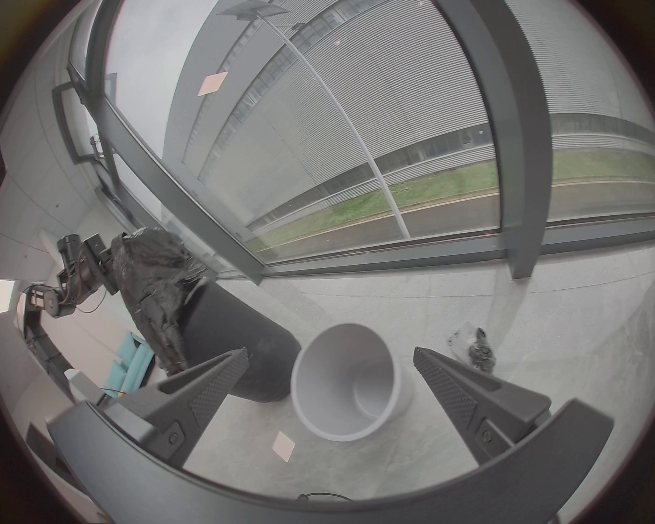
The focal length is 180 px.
Input: At what distance from the camera does point (461, 229) appear?
Output: 20.0 inches
Input: Report the depth value at point (423, 285).
Output: 21.8 inches
Input: Which one's nearer, point (206, 207) or point (391, 113)?
Output: point (391, 113)
Input: Is point (223, 306) or is point (273, 151) the farther one from the camera?
Output: point (273, 151)
